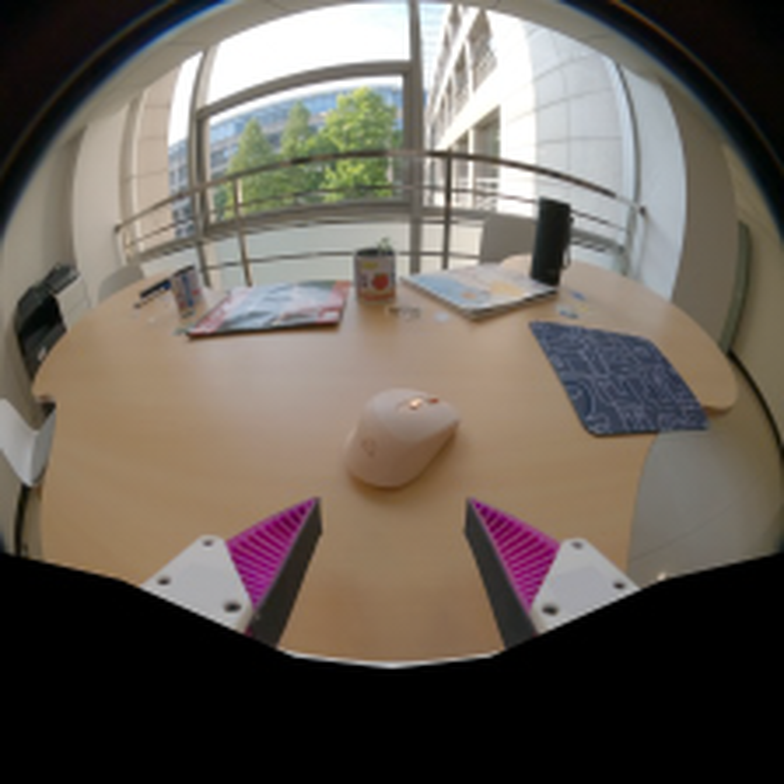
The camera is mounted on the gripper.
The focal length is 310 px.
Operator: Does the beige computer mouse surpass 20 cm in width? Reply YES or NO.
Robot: NO
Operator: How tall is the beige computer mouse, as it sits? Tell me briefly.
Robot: I'd say 3.9 cm.
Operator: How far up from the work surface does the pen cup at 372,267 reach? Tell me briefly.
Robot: Its top is 8.4 cm up.
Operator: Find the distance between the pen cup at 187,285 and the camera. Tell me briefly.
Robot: The depth is 53.0 cm.
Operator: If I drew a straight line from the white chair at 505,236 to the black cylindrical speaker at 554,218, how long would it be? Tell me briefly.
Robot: Just about 80.0 cm.
